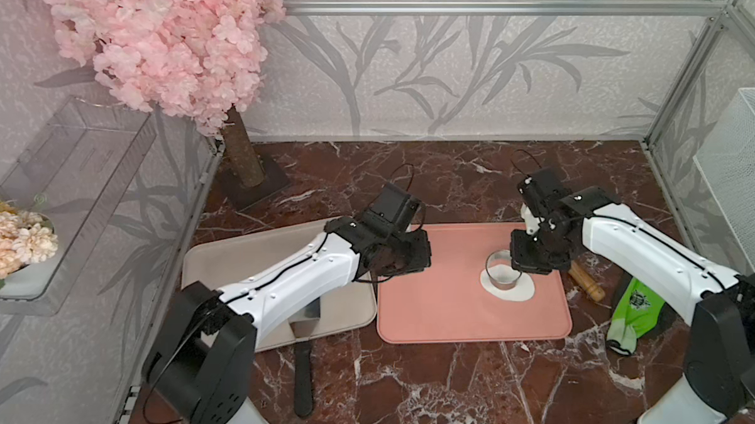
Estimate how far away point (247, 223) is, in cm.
106.7
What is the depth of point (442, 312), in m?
0.906
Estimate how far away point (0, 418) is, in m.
0.643
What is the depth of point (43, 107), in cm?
71.7
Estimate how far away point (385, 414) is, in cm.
80.9
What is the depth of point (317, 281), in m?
0.554
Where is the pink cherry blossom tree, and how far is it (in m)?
(174, 14), 0.700 m
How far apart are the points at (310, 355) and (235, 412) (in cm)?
39.2
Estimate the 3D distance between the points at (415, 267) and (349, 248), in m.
0.200
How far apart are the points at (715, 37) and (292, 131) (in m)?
1.031
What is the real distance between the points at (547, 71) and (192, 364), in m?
0.962
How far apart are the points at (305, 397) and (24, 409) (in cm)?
40.9
